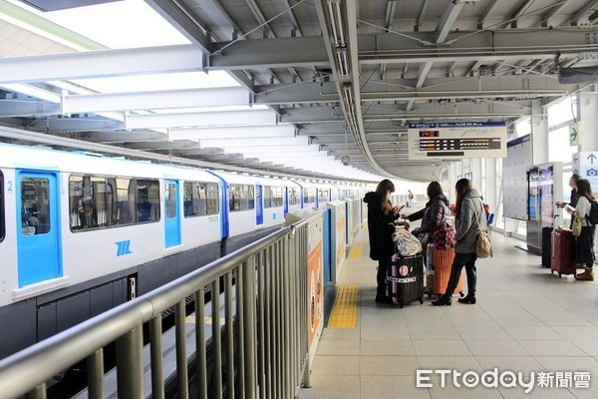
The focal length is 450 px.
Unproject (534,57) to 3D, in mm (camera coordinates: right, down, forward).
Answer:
(3460, -2085, 6586)

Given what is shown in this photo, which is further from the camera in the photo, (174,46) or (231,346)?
(174,46)

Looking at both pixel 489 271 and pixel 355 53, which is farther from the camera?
pixel 489 271

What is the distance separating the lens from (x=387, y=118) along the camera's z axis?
1188 cm

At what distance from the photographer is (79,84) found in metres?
9.47

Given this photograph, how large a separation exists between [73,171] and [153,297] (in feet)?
17.6

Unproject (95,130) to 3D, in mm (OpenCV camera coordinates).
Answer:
(-5536, -1881, 12188)

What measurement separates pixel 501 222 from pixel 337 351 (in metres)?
17.0

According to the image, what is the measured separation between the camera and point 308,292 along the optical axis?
12.8 feet

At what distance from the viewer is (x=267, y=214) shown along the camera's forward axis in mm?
16516

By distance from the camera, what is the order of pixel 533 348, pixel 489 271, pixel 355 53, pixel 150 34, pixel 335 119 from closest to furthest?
pixel 533 348
pixel 355 53
pixel 150 34
pixel 489 271
pixel 335 119

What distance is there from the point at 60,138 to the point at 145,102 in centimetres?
356

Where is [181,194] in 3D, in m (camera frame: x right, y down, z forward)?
(-2.39, -0.11, 9.14)

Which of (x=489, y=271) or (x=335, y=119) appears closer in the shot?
(x=489, y=271)

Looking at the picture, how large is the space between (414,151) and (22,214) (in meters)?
9.22

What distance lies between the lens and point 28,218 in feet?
16.7

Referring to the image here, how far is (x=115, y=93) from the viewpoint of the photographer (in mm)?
9602

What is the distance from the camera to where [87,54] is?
7141 mm

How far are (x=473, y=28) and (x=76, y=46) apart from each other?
20.6 ft

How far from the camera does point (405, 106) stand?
11.9m

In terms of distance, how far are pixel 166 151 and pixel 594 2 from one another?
16.2 m

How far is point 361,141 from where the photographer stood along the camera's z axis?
13492mm

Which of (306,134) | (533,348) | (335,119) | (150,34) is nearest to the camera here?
(533,348)
